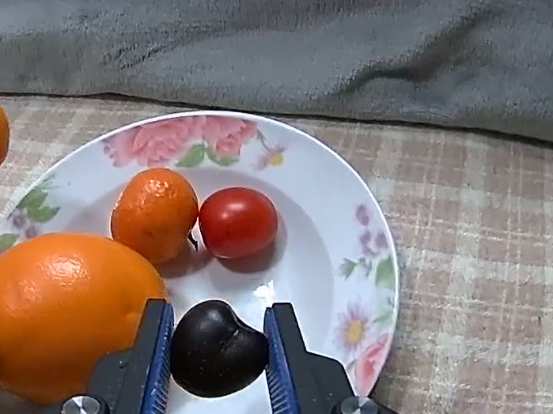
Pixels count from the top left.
Question: Dragging both straight at the camera, does the red tomato located at (237, 221) reach it before the dark plum located at (216, 348)?
Answer: No

Question: To stretch a string straight from the camera to one object, which needs the longer string, the dark plum located at (216, 348) or the red tomato located at (237, 221)?
Answer: The red tomato

